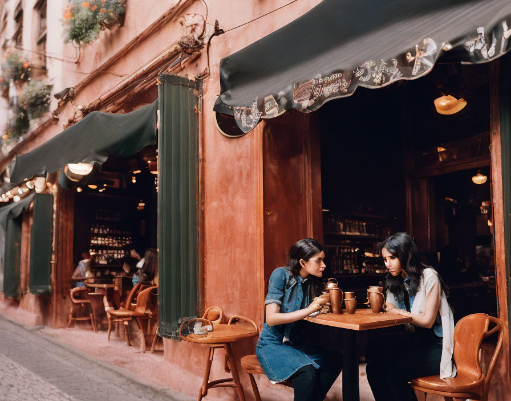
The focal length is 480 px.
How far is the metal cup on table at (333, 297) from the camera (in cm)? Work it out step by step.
Edges: (330, 278), (340, 313)
Physical size ≈ 26.3 cm
Apparent size = √((340 - 330)² + (313 - 278)²) = 36 px
Distance = focal length · physical size / apparent size = 480 · 26.3 / 36 = 350.7 cm
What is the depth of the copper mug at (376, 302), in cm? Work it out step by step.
Edges: (376, 291), (376, 313)
Physical size ≈ 15.5 cm
Apparent size = 313 - 291 = 22 px
Distance = focal length · physical size / apparent size = 480 · 15.5 / 22 = 338.2 cm
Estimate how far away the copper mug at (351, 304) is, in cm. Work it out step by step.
Edges: (348, 291), (353, 314)
Physical size ≈ 16.5 cm
Apparent size = √((353 - 348)² + (314 - 291)²) = 24 px
Distance = focal length · physical size / apparent size = 480 · 16.5 / 24 = 330.0 cm
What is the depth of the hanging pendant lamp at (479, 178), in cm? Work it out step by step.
Edges: (471, 178), (487, 178)
Physical size ≈ 27.2 cm
Apparent size = 487 - 471 = 16 px
Distance = focal length · physical size / apparent size = 480 · 27.2 / 16 = 816.0 cm
